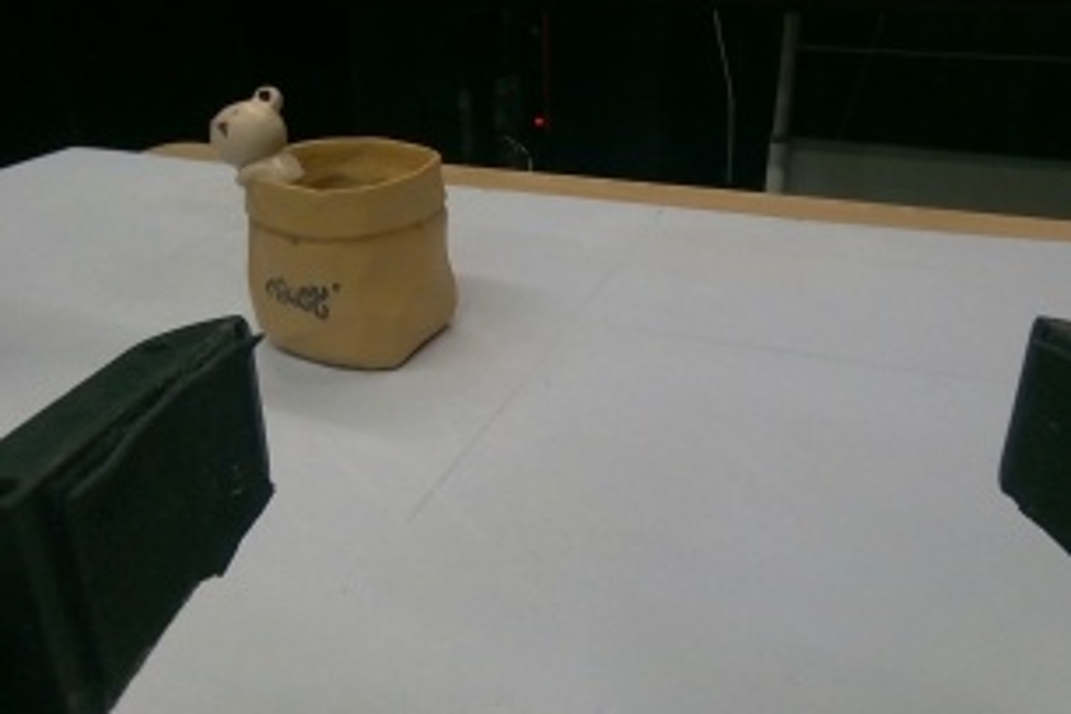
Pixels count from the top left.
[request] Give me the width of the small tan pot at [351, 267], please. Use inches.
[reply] 3.0 inches wide.
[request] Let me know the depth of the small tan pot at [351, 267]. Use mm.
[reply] 284 millimeters from the camera.
